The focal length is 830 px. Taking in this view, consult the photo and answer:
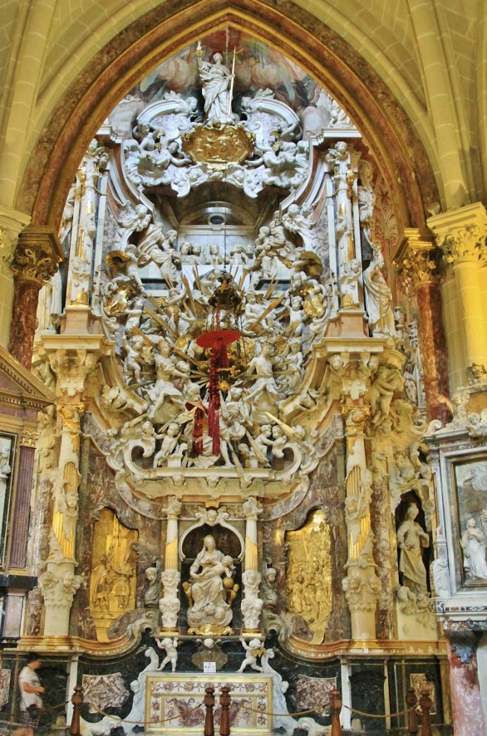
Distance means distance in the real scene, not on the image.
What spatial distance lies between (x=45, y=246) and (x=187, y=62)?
8.79m

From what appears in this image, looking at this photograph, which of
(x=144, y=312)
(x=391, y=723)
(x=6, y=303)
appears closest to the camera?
(x=6, y=303)

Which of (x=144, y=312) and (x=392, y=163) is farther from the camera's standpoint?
(x=144, y=312)

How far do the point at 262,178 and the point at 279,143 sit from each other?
2.59 ft

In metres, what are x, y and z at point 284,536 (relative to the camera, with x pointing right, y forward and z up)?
(0.66, 13.34, -2.73)

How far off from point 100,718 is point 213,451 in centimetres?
411

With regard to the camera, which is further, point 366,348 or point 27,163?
point 366,348

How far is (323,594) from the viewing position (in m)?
12.6

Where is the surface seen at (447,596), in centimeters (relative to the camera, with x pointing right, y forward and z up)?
(167, 680, -188)

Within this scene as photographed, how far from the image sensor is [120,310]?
14.1 m

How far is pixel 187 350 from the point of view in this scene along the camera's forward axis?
46.9ft

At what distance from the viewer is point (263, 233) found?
15.1m

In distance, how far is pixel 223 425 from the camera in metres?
13.6

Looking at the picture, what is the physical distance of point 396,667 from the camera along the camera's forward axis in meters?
11.5

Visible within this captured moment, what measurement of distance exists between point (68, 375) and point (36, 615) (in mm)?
3560

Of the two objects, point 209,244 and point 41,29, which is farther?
point 209,244

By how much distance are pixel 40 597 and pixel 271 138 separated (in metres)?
9.40

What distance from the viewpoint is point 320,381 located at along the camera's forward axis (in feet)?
44.4

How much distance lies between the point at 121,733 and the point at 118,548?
8.94ft

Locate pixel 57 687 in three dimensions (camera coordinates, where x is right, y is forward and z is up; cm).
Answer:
(-253, 1121, -436)

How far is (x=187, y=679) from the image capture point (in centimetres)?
1181

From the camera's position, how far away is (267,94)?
1625 cm

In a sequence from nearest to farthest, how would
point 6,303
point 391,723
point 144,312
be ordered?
point 6,303, point 391,723, point 144,312
